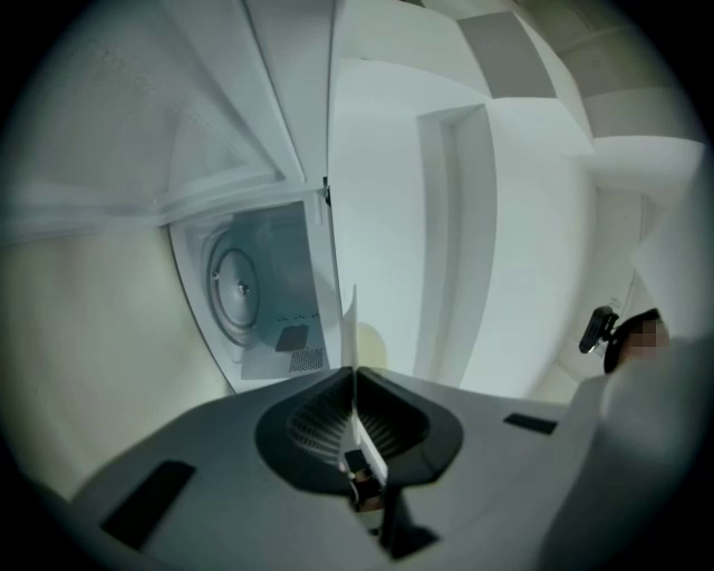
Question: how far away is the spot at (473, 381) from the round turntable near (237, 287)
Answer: 0.961m.

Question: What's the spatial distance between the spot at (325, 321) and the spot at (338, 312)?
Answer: 0.025m.

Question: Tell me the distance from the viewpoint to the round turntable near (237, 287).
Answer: 0.303m.

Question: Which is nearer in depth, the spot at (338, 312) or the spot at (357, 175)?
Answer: The spot at (338, 312).

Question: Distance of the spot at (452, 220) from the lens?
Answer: 0.530m.

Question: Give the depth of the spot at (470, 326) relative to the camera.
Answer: 0.543m.

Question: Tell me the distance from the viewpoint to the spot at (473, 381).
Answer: 0.625m.

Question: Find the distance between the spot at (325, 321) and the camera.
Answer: 0.242m.

